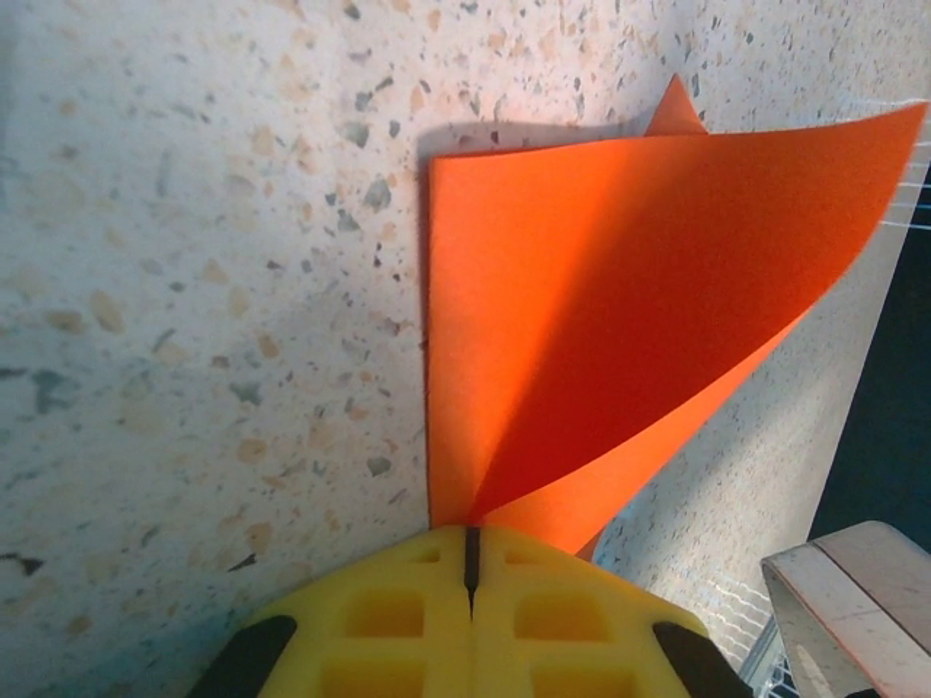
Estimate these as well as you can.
Q: lateral offset of the paper plane at <582, 320> from the end effector's fingertips. Answer in a sentence. Answer: The side-to-side move that centers the gripper on the paper plane at <582, 320> is 18 millimeters right.
The paper plane at <582, 320>: does the gripper go up or down in its camera picture to point straight at it? Answer in a sentence. Answer: From the wrist cam's viewpoint, getting the tool on the paper plane at <582, 320> means going up.
Quick check: fingertips to the paper plane at <582, 320>, along the approach axis, how far? Answer in a sentence. Answer: Depth-wise, along the approach, the paper plane at <582, 320> lies in front of the fingers by 18 millimeters.
